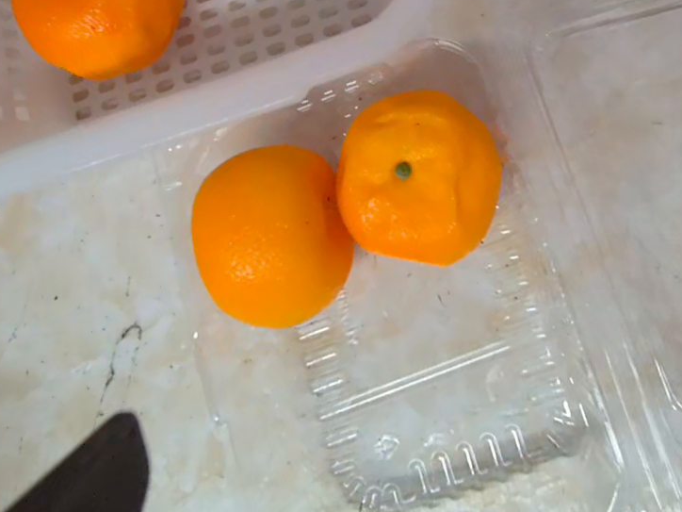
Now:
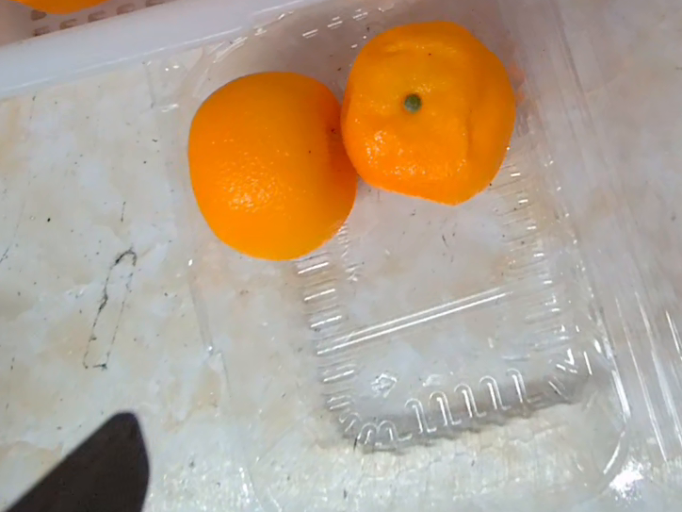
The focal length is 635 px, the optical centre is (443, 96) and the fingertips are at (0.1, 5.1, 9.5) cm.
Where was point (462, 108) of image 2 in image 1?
[450, 173]
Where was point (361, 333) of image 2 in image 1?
[362, 396]
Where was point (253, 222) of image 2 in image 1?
[255, 293]
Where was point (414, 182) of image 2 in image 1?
[408, 246]
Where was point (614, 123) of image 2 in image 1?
[595, 178]
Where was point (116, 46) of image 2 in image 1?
[152, 128]
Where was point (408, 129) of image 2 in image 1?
[400, 196]
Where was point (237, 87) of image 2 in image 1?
[237, 162]
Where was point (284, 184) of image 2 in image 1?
[284, 254]
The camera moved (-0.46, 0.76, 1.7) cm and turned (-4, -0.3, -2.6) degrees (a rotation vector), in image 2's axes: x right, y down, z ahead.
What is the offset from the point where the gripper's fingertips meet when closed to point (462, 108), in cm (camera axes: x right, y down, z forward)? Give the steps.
In image 1: (450, 173)
Lens distortion: small, but non-square pixels can throw off triangulation
Depth ≈ 26.2 cm
Right of the camera = (x − centre x) × depth ÷ focal length = (462 − 443) × 26.2 ÷ 635 = 0.8 cm
Down from the camera = (y − centre y) × depth ÷ focal length = (108 − 96) × 26.2 ÷ 635 = 0.5 cm
Offset = (right, down, depth) − fingertips = (0.8, 0.5, 26.2) − (0.1, 5.1, 9.5) = (0.7, -4.6, 16.7) cm
Between the fingers? no
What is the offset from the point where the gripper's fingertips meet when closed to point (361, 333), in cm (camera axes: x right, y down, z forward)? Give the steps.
In image 1: (362, 396)
Lens distortion: small
Corrected for the turn = (362, 396) rotated by (4, 0.3, 2.6) degrees = (356, 340)
Parallax in y = 340 − 333 = 7 px, too small to triangulate
Depth ≈ 30.5 cm
Right of the camera ≈ -4.0 cm
Down from the camera ≈ 10.6 cm
Offset = (right, down, depth) − fingertips = (-4.0, 10.6, 30.5) − (0.1, 5.1, 9.5) = (-4.1, 5.5, 21.0) cm
Between the fingers? no
